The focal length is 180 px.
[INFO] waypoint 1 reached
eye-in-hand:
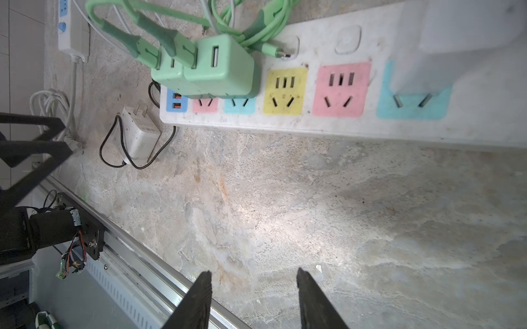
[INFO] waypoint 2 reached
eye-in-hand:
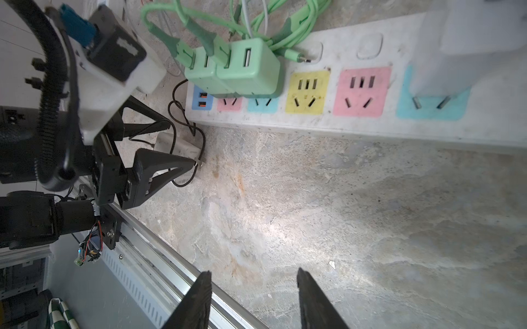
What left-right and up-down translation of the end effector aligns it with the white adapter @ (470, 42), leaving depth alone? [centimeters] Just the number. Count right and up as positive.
(8.9, 9.9)
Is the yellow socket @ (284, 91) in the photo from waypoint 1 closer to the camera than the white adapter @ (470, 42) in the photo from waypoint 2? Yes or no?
No.
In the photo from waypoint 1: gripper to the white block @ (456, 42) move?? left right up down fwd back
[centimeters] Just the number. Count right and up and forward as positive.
(7.3, 9.8, 1.7)
